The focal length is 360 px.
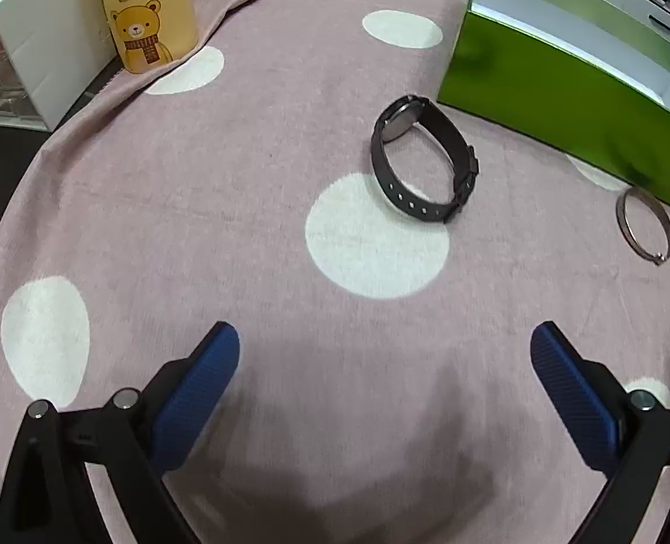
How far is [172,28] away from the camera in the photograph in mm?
202

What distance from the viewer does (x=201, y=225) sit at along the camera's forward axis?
6.84 inches

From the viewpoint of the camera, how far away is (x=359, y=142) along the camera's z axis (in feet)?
0.654

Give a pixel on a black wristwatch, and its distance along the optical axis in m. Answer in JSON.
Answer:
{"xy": [423, 159], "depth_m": 0.198}

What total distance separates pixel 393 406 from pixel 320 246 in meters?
0.081

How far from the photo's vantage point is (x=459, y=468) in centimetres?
13.5

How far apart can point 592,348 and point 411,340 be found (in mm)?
103

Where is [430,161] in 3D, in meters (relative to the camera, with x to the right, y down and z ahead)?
(0.055, -0.064, 0.198)

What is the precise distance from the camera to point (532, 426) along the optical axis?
0.463 ft

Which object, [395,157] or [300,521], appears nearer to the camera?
[300,521]

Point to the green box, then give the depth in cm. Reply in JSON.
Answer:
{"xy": [577, 108], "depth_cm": 17.2}

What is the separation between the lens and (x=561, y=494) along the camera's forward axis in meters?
0.126

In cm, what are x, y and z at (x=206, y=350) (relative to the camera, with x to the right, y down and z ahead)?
(-3.8, 2.4, 10.1)

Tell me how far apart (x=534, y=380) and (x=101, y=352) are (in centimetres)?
20.7

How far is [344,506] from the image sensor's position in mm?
128

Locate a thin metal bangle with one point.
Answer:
(646, 226)

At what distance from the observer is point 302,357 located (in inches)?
6.02

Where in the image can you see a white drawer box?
(13, 37)

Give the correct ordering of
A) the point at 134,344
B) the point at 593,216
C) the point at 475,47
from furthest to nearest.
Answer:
1. the point at 593,216
2. the point at 475,47
3. the point at 134,344

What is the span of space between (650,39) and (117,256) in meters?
0.513

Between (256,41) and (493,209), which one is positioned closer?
(493,209)
